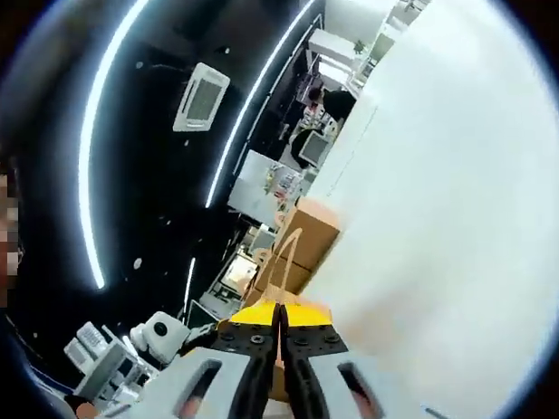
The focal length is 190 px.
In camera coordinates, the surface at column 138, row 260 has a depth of 2.51 meters.
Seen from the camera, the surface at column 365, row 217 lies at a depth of 0.24 meters.
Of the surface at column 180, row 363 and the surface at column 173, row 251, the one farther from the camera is the surface at column 173, row 251.
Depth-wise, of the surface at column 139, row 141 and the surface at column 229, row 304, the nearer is the surface at column 139, row 141.
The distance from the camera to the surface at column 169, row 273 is 3.75 meters.
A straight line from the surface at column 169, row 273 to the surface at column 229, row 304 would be 2.12 meters long.
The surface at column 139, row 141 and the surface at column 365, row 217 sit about 2.37 meters from each other.
